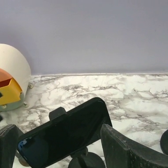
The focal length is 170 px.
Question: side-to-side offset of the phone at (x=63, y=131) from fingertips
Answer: Right 0.4 centimetres.

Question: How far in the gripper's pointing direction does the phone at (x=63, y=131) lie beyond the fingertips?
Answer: About 6.2 centimetres.

